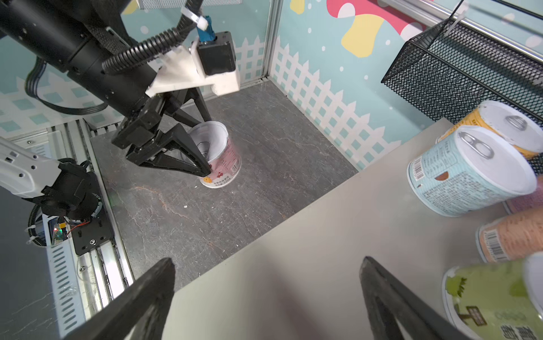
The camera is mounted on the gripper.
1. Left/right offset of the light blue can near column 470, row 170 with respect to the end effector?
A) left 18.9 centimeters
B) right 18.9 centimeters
B)
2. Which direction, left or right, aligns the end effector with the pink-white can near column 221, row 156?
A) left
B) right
A)
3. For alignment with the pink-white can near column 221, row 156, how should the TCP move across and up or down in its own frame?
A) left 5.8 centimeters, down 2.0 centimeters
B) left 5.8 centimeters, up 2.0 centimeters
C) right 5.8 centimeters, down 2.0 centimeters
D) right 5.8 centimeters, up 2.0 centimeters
A)
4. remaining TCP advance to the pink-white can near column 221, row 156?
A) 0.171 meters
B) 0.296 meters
A)
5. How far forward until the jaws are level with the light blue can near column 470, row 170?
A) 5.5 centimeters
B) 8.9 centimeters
B)
